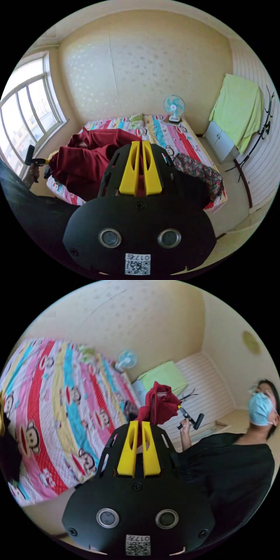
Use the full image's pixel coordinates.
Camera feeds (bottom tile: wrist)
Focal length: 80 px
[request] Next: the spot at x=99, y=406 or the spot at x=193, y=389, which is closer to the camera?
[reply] The spot at x=99, y=406
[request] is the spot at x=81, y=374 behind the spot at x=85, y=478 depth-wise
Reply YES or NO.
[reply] YES
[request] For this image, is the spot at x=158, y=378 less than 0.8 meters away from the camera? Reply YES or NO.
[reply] NO
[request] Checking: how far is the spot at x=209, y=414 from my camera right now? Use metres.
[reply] Around 1.67 meters
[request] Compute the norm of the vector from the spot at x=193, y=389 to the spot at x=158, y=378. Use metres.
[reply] Around 0.92 meters
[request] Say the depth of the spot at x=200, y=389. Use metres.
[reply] Around 1.66 meters
